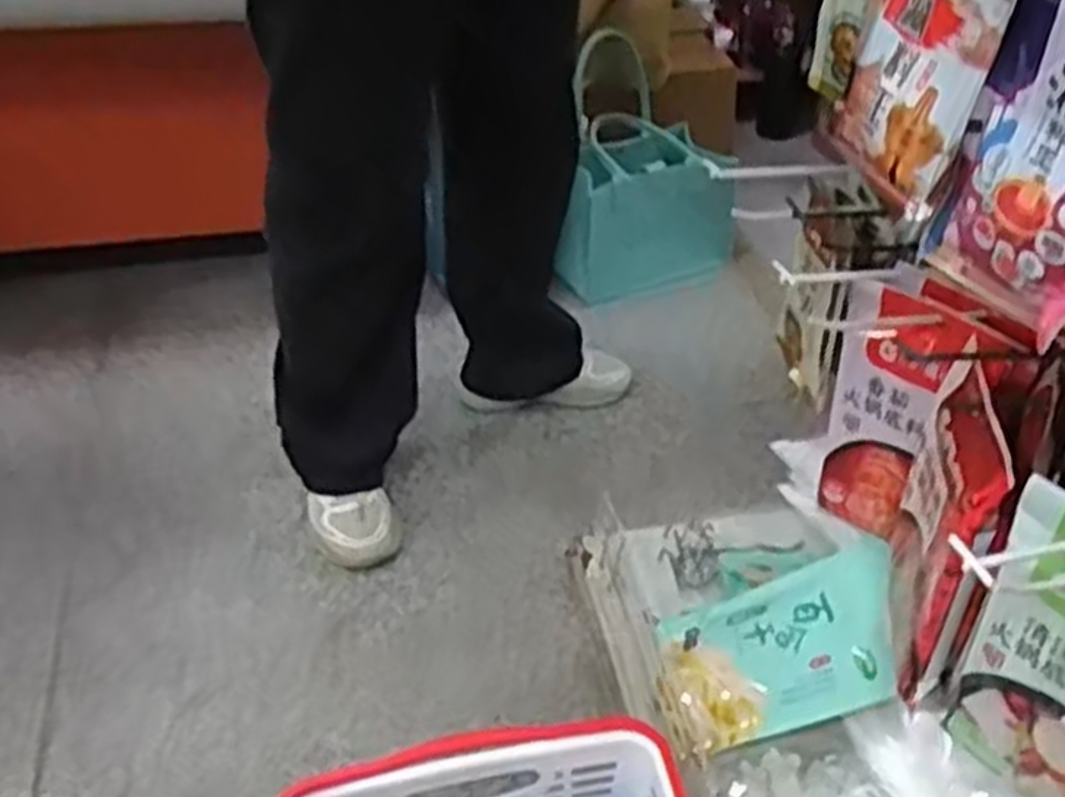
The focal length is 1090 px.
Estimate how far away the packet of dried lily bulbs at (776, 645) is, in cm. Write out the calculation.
Edge pixels: (661, 692), (891, 612)
Physical size: about 20.7 cm
Apparent size = sqrt((891 - 661)^2 + (692 - 612)^2) = 244 px
Depth = focal length * physical size / apparent size = 1090 * 20.7 / 244 = 92.5 cm
